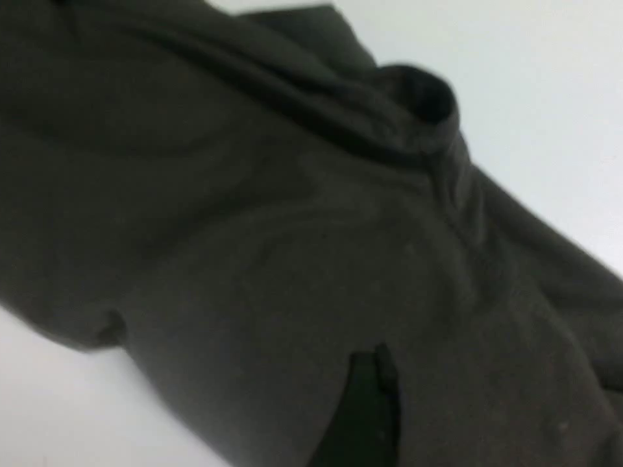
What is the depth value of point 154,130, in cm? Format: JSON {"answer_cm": 32.1}
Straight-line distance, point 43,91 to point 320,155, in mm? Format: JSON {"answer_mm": 154}
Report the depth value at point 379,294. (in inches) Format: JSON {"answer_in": 12.6}
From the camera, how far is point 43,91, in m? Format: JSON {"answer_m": 0.320}
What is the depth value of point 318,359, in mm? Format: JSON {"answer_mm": 304}
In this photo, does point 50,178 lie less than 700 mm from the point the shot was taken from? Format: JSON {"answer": true}
